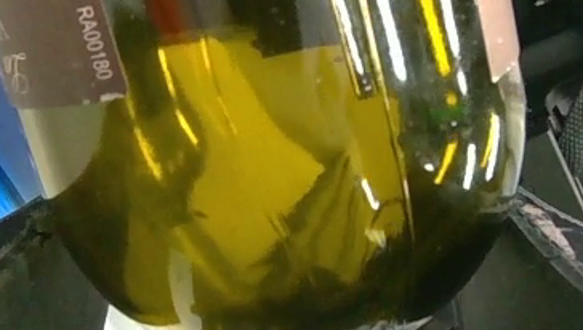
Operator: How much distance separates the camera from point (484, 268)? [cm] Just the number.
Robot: 11.9
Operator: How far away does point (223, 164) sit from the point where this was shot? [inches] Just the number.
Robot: 3.1
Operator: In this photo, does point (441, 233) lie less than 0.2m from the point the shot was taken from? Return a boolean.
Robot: True
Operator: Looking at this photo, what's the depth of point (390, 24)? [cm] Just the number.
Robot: 7.6
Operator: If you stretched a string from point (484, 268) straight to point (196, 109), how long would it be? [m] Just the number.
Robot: 0.066
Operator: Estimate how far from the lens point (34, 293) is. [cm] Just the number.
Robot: 9.6
